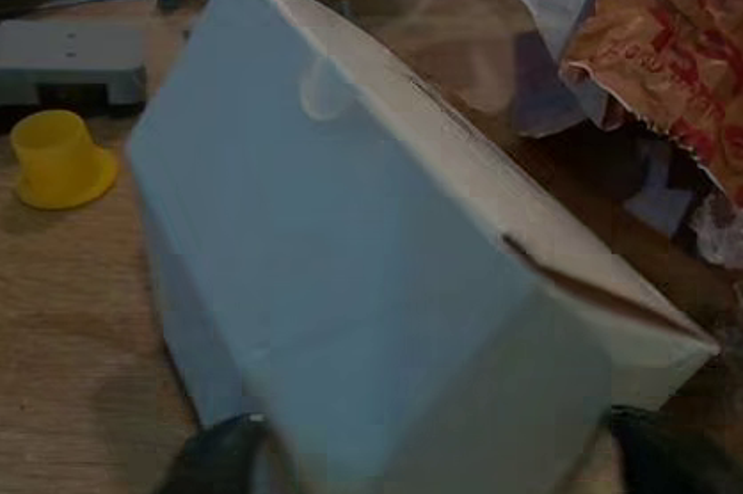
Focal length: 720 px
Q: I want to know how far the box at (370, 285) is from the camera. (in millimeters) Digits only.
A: 101
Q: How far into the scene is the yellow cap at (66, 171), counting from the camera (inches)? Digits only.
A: 7.8
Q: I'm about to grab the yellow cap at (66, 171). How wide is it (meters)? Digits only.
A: 0.027
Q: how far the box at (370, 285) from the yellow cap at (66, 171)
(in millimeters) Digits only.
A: 135
